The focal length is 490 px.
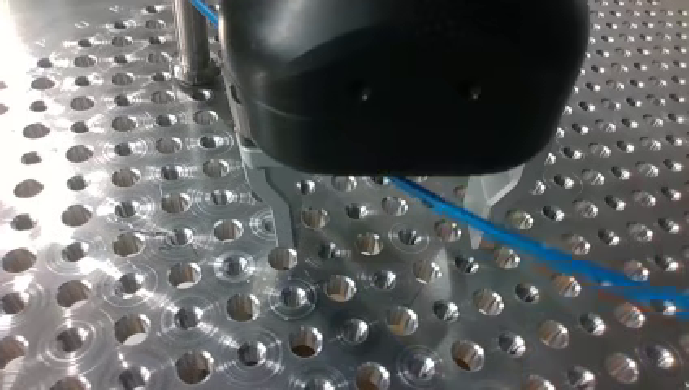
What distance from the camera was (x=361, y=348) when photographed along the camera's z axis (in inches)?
5.27

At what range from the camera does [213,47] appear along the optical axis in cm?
21.6

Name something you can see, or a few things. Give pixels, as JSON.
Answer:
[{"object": "blue cable", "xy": [520, 244]}]

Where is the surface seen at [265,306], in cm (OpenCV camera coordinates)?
(-2.4, 2.7, 13.8)

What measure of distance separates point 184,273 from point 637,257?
0.149 meters

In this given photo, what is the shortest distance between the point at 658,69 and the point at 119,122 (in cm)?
26.7

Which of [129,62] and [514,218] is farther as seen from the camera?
[129,62]

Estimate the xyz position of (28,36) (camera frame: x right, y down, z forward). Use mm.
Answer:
(-136, -74, 209)

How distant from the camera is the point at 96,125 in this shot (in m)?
0.178

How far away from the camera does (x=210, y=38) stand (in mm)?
219

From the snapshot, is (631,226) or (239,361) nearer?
(239,361)

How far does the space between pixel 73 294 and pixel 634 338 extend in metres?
0.161

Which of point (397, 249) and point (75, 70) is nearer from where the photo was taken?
point (397, 249)

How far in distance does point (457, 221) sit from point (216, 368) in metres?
0.091

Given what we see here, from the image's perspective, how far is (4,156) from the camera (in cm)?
16.2

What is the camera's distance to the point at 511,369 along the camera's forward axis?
0.135 metres

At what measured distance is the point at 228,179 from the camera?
169 mm

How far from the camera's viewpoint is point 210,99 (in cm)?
19.6
